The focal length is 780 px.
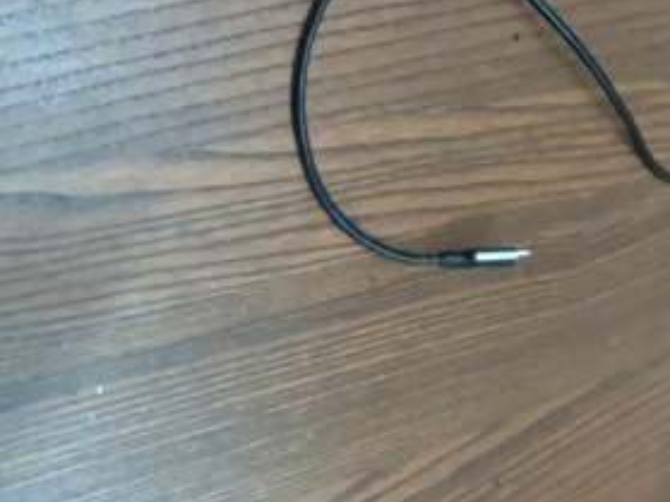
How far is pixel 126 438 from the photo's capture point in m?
0.306

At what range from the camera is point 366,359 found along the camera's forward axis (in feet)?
1.170

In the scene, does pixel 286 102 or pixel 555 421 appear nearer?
pixel 286 102

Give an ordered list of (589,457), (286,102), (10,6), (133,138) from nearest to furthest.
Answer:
(10,6) < (133,138) < (286,102) < (589,457)

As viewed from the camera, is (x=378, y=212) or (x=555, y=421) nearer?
(x=378, y=212)

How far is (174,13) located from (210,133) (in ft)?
0.146

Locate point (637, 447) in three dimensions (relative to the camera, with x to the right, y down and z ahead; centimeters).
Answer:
(18.5, 12.1, 46.6)

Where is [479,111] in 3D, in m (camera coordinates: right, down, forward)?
(0.066, -0.064, 0.364)

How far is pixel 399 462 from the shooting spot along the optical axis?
0.377 meters

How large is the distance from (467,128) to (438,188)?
3.1 centimetres

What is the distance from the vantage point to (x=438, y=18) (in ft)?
1.131

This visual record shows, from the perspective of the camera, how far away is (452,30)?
0.349 metres

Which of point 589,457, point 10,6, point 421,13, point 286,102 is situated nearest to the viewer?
point 10,6

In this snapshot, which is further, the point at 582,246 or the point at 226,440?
the point at 582,246

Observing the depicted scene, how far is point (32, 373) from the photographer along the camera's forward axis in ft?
0.935

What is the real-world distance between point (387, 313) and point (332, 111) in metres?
0.094

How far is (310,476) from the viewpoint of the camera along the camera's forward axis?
352 mm

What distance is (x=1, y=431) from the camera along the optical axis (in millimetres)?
282

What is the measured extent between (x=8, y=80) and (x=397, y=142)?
0.158 meters

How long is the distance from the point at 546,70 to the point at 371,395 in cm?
17.6

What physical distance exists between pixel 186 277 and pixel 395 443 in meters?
0.137

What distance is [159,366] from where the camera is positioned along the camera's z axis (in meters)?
0.308

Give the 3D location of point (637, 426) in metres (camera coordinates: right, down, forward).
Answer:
(0.183, 0.106, 0.462)
